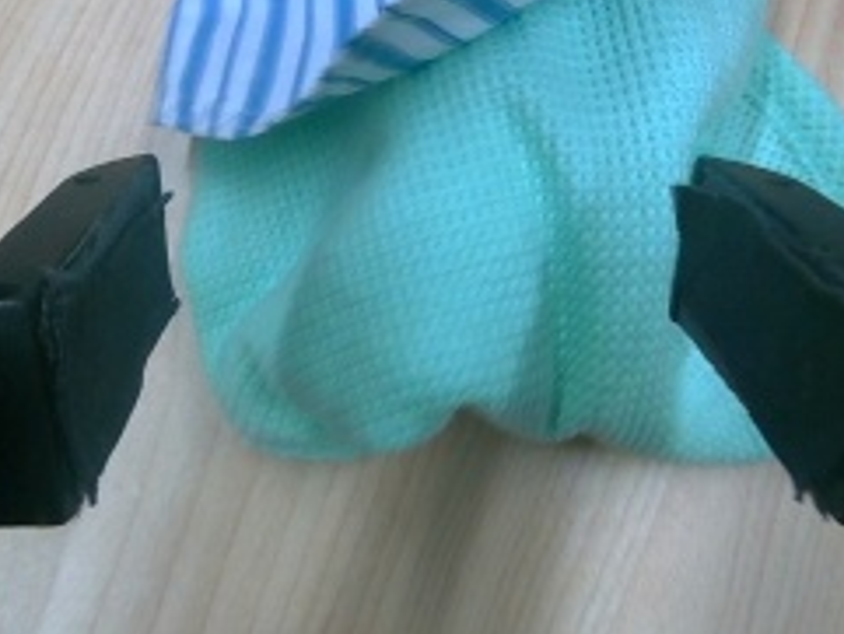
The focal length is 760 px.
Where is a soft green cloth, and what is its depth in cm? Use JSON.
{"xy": [432, 253], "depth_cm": 13.2}
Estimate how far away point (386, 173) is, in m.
0.140
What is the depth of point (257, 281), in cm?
16.0
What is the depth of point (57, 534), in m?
0.155
